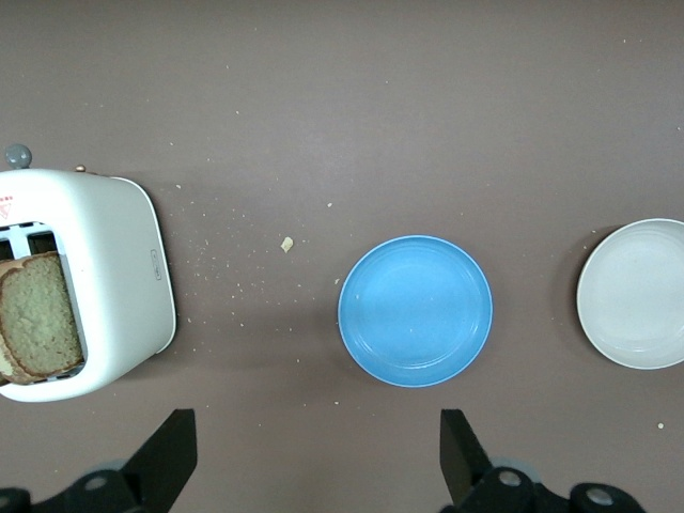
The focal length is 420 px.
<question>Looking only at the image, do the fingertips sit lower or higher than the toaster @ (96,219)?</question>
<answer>Lower</answer>
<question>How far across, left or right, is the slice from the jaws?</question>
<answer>Left by 28.2 centimetres</answer>
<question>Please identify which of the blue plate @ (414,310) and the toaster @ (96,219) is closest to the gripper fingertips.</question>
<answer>The toaster</answer>
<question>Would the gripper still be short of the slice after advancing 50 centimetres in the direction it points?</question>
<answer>No</answer>
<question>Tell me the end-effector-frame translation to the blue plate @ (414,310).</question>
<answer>Right by 10.1 centimetres, then down by 3.7 centimetres, then forward by 38.4 centimetres</answer>
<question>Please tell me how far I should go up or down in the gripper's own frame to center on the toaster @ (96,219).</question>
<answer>Up by 8.2 centimetres</answer>
